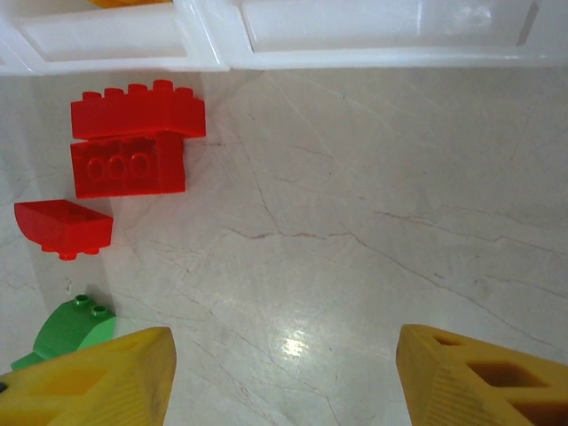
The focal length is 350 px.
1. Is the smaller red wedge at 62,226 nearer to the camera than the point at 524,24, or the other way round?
point at 524,24
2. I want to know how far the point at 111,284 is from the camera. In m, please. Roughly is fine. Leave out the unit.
0.23
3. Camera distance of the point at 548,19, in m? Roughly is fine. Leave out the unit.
0.10
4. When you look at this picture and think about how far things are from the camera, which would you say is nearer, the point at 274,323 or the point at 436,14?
point at 436,14
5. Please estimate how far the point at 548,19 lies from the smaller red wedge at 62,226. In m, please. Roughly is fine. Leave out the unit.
0.23
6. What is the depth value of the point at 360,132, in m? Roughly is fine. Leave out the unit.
0.16
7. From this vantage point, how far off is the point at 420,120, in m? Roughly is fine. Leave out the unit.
0.15
